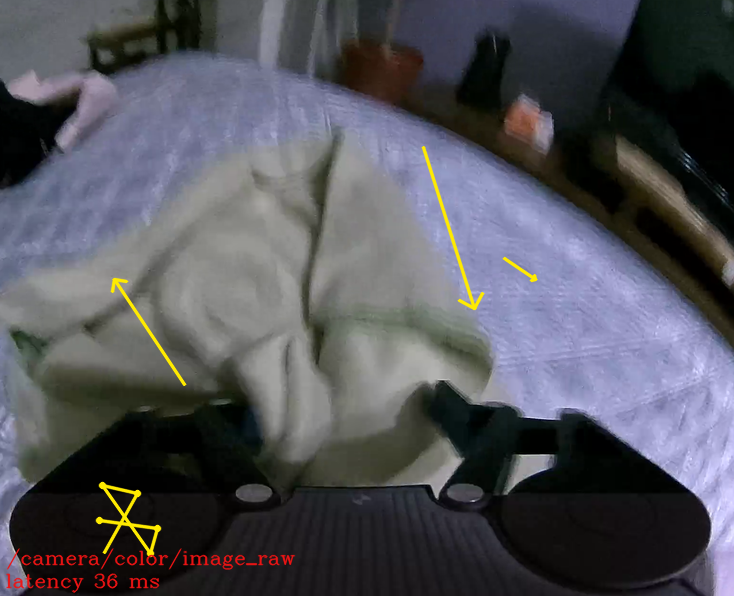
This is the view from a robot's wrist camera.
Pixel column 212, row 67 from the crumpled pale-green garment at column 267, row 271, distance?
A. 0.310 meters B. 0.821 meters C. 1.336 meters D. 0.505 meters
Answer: D
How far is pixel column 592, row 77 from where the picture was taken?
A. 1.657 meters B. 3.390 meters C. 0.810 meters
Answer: C
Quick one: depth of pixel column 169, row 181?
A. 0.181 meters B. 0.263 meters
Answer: B
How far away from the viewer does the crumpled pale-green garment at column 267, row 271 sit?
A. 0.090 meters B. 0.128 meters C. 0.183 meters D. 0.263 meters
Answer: C
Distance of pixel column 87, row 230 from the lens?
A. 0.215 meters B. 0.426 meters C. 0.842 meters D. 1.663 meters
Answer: A
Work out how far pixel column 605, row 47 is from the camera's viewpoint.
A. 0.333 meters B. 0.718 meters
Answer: B
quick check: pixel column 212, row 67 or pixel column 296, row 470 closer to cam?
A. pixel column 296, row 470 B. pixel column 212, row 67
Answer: A
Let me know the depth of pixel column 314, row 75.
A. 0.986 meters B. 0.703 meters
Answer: A
